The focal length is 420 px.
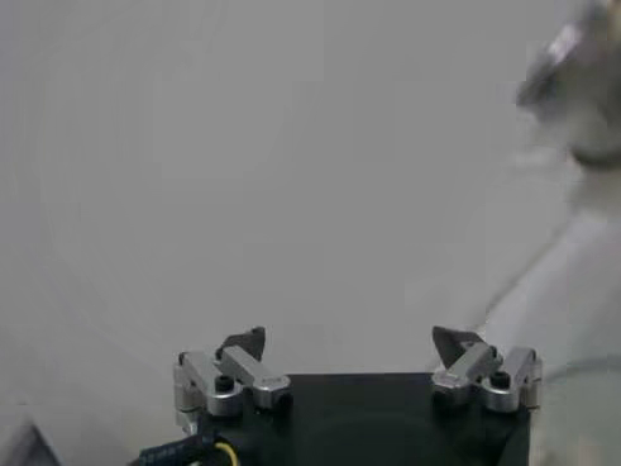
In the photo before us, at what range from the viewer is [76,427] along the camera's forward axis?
746 mm

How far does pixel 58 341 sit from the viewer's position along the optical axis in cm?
73.2

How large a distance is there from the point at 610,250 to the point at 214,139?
0.57 m

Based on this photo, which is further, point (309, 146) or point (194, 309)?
point (194, 309)

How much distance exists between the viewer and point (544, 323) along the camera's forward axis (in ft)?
1.61

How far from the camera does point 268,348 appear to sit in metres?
0.69

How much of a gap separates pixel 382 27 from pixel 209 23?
0.27m

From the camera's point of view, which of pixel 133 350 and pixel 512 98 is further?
pixel 133 350

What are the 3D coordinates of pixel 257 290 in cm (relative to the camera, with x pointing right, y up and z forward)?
(-8.6, -9.4, 68.4)

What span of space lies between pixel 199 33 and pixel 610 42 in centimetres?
57.7

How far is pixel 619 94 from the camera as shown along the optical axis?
240 millimetres

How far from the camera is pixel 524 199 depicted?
0.62 metres

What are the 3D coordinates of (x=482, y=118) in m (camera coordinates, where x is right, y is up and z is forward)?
(0.261, 0.173, 0.618)

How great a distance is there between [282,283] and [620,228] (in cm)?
47.4

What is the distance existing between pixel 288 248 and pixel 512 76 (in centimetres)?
42.9

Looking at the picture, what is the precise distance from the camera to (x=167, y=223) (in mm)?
690

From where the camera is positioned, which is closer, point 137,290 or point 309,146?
point 309,146

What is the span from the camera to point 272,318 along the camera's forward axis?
68.6cm

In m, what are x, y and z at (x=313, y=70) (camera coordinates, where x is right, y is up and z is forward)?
(0.004, 0.249, 0.639)

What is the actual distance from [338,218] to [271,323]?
8.07 inches

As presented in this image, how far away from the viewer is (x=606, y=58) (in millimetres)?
230
